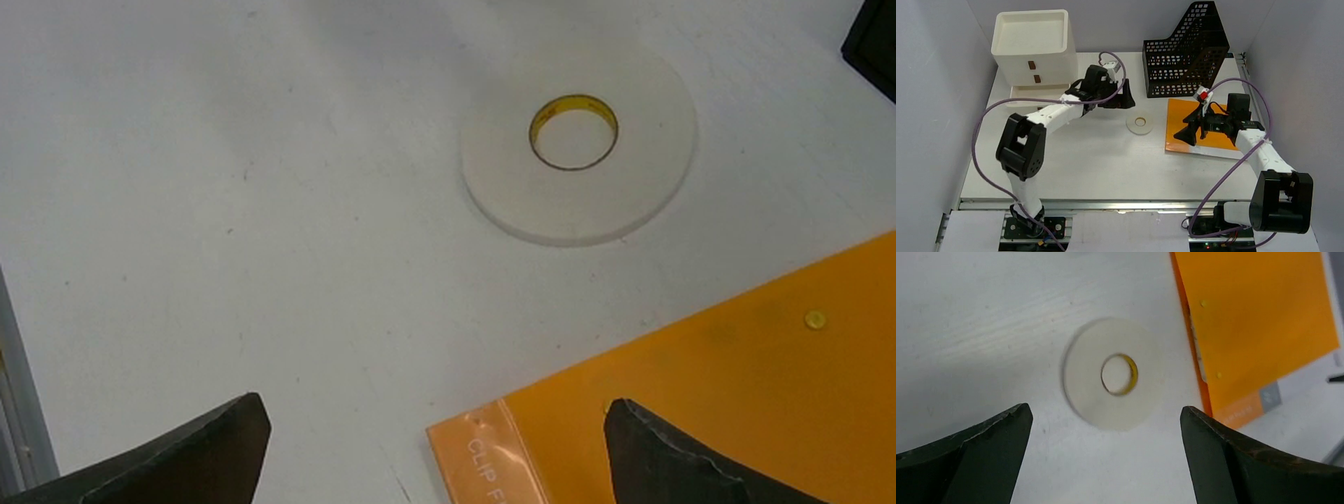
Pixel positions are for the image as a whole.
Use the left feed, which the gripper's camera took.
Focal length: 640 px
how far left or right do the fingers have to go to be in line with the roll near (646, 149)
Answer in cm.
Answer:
Maybe 9.1 centimeters right.
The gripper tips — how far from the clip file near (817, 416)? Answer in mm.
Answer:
169 millimeters in a straight line.
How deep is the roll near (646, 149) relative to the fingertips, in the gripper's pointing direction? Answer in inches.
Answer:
Around 6.9 inches forward.
